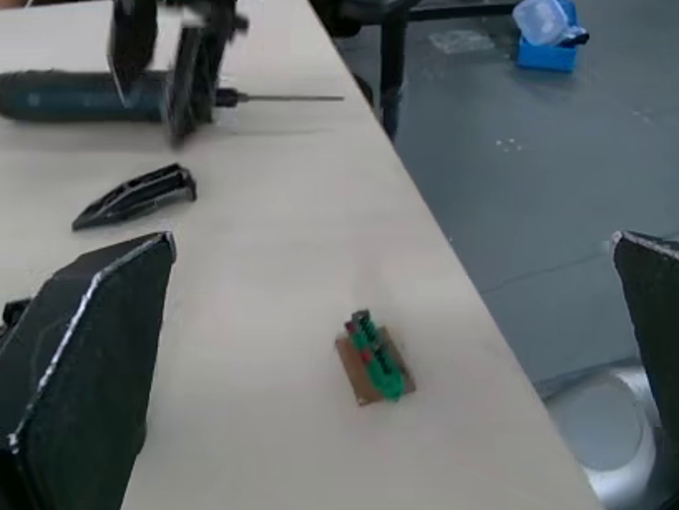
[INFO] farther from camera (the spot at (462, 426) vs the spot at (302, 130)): the spot at (302, 130)
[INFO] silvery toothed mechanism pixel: silvery toothed mechanism not found
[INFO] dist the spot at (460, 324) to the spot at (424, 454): 7.7cm
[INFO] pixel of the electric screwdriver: (68, 93)
